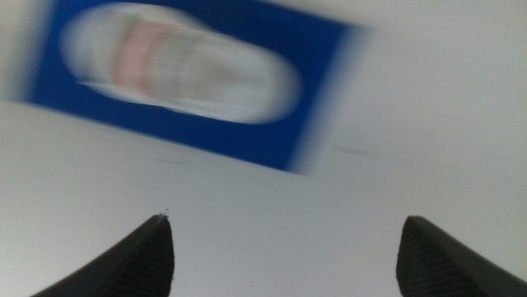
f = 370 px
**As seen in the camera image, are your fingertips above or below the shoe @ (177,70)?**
Below

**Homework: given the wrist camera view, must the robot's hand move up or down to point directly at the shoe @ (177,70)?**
Up

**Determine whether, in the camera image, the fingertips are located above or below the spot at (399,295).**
Above

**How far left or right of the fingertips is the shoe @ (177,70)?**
Left 0.061 m

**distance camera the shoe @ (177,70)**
~0.238 m

